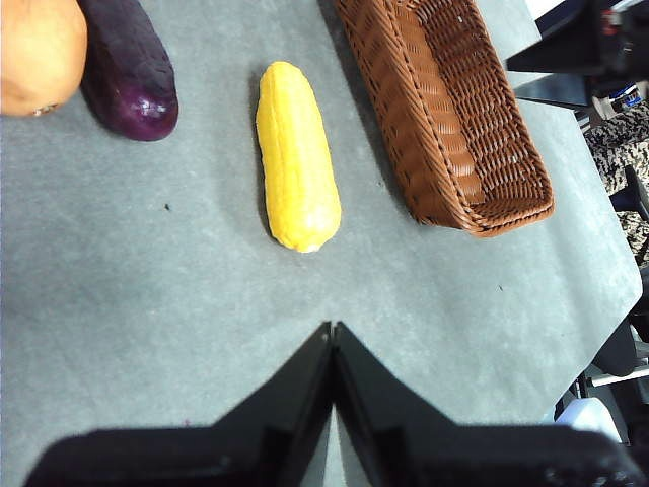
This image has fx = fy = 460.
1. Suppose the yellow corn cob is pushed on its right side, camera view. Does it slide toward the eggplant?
Yes
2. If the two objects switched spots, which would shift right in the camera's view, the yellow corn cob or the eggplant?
The eggplant
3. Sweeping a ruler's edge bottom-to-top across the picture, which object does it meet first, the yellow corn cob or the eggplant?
The yellow corn cob
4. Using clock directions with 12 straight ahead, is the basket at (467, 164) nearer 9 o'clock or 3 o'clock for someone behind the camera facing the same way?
3 o'clock
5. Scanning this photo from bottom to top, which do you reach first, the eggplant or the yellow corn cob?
The yellow corn cob
